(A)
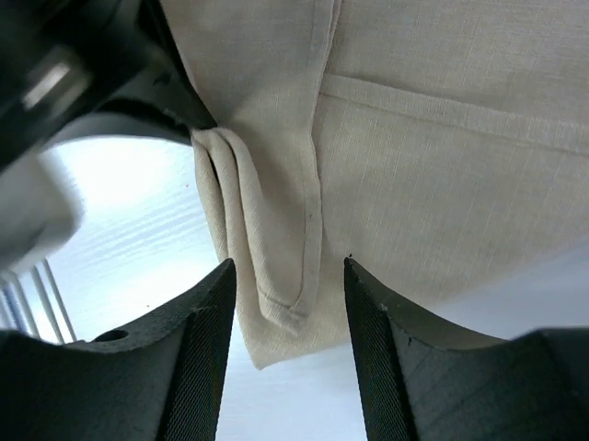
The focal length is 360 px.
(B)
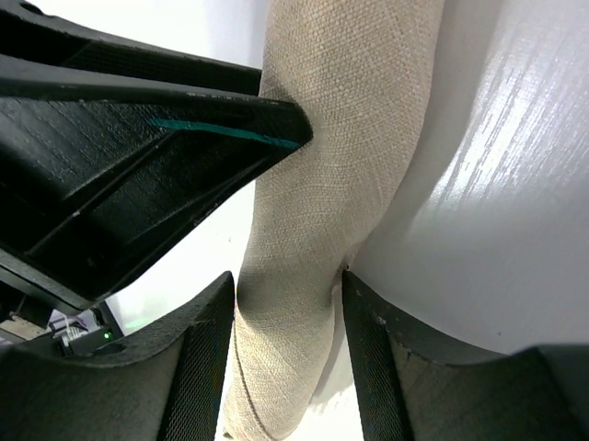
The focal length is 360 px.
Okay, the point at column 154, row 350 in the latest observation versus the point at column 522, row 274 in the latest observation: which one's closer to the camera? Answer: the point at column 154, row 350 in the latest observation
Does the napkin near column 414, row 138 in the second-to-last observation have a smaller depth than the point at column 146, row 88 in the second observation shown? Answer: no
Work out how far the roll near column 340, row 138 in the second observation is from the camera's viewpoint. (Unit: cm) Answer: 10 cm
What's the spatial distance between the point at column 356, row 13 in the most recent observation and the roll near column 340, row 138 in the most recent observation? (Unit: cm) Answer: 3 cm
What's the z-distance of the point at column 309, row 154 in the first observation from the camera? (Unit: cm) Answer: 19 cm
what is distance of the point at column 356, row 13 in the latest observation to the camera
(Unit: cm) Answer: 8 cm
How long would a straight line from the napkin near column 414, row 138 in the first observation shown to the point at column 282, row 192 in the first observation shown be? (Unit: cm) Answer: 7 cm
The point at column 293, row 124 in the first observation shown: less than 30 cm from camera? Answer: yes
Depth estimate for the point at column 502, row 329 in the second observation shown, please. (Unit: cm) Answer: 11 cm
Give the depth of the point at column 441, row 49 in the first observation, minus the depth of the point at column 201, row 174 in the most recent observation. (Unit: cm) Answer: 6 cm
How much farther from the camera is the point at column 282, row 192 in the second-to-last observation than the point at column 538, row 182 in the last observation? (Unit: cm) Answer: 11 cm
